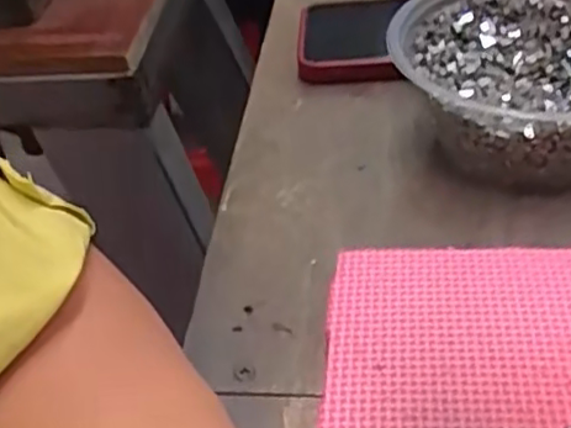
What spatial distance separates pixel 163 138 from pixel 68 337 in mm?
471

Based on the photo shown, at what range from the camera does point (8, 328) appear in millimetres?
237

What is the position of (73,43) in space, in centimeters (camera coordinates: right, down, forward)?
(-16.2, -13.0, 59.1)

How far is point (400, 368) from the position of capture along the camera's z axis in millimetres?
280

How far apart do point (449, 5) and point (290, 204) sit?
13.7cm

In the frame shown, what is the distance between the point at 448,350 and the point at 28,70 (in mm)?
443

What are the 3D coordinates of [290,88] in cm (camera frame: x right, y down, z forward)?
(0.3, -7.5, 46.2)

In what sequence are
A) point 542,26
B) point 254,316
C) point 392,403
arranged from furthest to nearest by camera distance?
point 542,26 → point 254,316 → point 392,403

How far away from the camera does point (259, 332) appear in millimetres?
323

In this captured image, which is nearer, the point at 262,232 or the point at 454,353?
the point at 454,353

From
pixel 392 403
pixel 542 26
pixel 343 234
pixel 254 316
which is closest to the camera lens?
pixel 392 403

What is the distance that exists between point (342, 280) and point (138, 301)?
8.3cm

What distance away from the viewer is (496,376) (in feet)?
0.90

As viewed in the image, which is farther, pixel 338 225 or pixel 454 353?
pixel 338 225

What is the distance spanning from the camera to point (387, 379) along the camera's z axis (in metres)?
0.28

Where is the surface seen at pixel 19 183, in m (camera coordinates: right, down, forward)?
(-0.097, -0.011, 0.282)

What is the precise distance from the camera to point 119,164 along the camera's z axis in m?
0.67

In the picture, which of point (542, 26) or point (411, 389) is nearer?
point (411, 389)

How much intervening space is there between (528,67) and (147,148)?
351 millimetres

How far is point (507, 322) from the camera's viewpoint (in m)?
0.29

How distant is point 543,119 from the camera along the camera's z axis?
0.32 metres

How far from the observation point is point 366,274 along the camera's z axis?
31.8 cm
